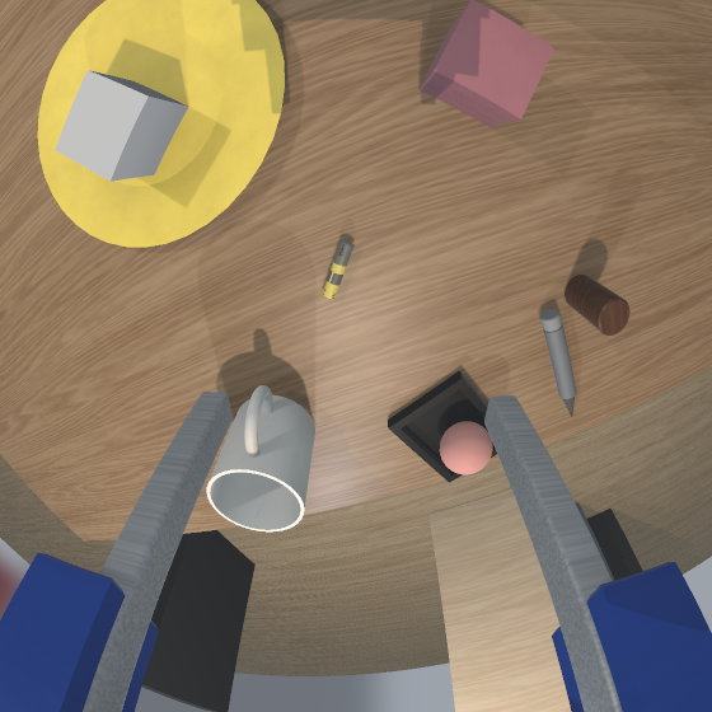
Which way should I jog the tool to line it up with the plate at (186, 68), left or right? left
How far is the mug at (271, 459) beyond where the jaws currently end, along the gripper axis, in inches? 4.3 in
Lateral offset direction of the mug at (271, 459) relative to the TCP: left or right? left
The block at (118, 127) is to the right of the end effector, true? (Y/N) N
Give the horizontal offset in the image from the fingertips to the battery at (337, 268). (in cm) left 1.6 cm
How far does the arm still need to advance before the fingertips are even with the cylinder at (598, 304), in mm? 137 mm
